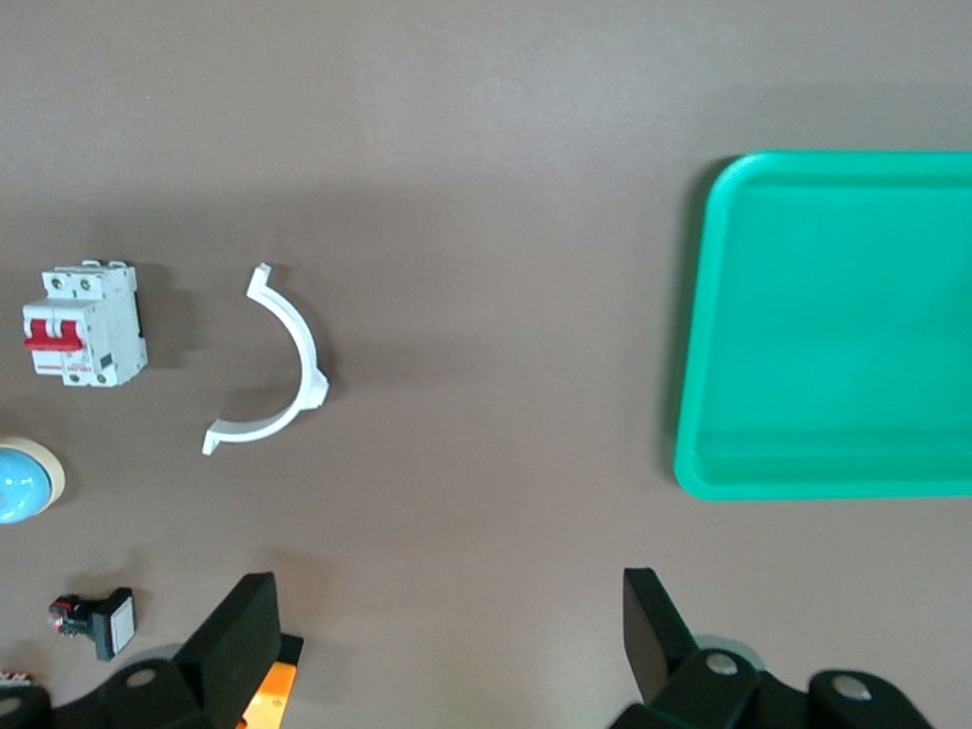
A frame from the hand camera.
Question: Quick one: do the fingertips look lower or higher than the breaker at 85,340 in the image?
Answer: lower

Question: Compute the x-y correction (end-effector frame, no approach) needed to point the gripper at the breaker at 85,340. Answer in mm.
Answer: left by 239 millimetres, then up by 52 millimetres

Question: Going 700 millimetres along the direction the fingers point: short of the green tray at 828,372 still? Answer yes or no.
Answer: no

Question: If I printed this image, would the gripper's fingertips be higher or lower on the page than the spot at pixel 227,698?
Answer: higher

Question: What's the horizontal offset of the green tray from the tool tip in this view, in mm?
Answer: right by 283 millimetres

